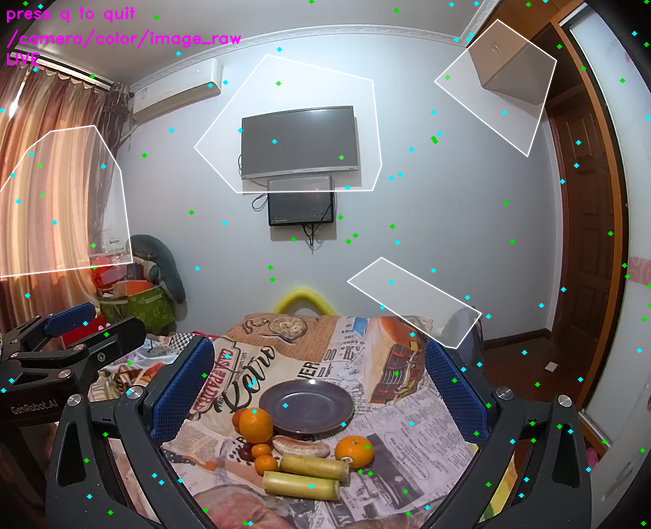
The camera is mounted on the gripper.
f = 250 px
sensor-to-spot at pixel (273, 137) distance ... 140 centimeters
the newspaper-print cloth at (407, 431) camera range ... 38 centimeters
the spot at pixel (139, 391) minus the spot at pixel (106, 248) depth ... -146 centimeters
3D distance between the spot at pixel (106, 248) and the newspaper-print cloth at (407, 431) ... 227 centimeters
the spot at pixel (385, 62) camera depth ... 129 centimeters
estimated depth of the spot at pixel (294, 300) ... 159 centimeters
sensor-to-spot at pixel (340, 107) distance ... 134 centimeters
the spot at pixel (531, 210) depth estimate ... 136 centimeters
